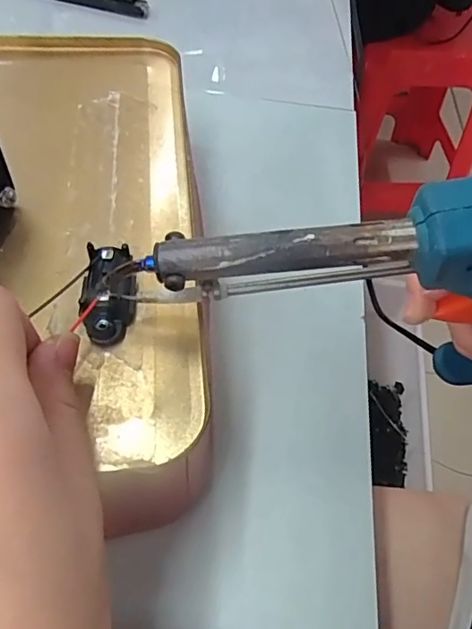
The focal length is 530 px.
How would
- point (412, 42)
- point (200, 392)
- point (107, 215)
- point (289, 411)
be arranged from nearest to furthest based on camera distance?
point (200, 392) → point (107, 215) → point (289, 411) → point (412, 42)

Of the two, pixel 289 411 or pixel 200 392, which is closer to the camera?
pixel 200 392

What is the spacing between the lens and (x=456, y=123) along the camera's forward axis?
1.41 metres

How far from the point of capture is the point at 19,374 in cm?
11.9

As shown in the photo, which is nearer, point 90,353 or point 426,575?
point 90,353

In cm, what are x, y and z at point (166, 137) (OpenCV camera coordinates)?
(-3.3, -8.3, 24.6)

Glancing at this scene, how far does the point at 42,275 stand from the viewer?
20.1 cm

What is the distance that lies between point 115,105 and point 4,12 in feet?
0.91

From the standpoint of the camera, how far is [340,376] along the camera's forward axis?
24.5cm

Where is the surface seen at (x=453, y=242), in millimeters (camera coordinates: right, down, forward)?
(62, -21, 148)

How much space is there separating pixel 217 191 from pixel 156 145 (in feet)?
0.27

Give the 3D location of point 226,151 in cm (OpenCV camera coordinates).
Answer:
(-0.6, -10.5, 33.6)

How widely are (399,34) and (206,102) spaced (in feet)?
2.72

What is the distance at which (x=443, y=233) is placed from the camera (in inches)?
5.87

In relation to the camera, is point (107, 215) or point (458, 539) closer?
point (107, 215)

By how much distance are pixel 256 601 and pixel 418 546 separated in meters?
0.21

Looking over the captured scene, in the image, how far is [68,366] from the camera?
158 mm

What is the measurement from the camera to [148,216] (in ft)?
0.72

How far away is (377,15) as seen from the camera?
37.57 inches

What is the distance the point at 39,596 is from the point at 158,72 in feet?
0.82

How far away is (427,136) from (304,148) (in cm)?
132.1

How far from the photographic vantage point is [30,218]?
0.22 meters

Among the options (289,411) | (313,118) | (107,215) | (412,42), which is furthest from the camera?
(412,42)
